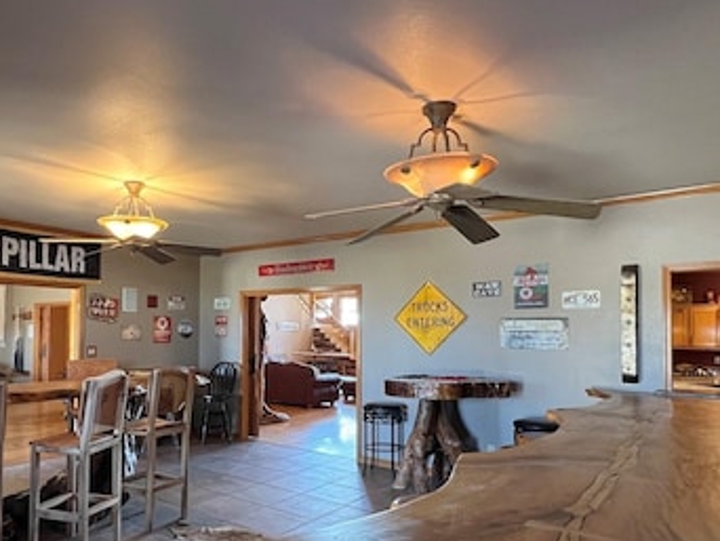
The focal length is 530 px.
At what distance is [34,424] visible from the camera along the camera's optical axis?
22.7 ft

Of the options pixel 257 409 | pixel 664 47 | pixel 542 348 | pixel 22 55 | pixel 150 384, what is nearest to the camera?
pixel 22 55

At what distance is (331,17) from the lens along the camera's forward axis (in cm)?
203

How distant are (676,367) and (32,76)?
8311mm

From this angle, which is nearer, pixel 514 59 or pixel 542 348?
pixel 514 59

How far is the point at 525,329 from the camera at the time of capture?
5183mm

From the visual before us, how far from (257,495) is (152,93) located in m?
3.25

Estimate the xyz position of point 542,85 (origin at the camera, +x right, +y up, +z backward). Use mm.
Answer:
(776, 818, -2694)

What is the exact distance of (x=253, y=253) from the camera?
275 inches

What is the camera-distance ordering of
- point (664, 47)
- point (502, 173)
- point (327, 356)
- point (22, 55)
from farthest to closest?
point (327, 356) > point (502, 173) > point (664, 47) > point (22, 55)

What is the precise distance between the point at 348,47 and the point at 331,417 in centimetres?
726

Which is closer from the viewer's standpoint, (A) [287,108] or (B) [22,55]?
(B) [22,55]

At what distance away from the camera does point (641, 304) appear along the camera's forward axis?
4793 millimetres

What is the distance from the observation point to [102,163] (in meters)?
3.42

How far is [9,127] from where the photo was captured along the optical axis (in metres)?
2.74

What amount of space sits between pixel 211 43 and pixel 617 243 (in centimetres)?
395

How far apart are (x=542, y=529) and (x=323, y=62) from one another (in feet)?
6.30

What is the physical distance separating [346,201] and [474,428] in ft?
8.22

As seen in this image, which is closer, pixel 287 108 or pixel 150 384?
pixel 287 108

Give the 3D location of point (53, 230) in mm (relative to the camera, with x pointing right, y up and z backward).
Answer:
(-3489, 450, -5535)

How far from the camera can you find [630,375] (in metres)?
4.74

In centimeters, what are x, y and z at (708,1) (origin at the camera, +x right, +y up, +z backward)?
(113, 89, -215)

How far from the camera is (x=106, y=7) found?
1.83m
